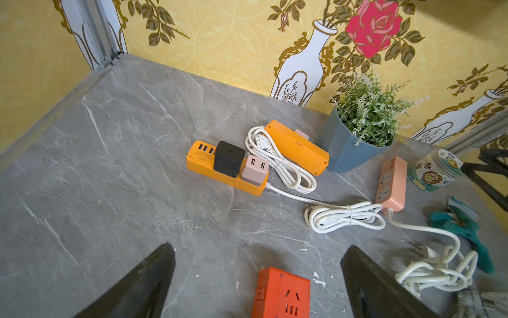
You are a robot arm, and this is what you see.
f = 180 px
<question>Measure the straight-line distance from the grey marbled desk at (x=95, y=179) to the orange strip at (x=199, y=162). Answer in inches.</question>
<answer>6.6 inches</answer>
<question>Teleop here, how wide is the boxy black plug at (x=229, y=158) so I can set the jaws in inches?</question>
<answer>1.9 inches</answer>
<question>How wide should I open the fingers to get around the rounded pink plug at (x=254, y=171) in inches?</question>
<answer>1.5 inches</answer>
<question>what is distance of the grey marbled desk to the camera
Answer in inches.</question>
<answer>11.6 inches</answer>
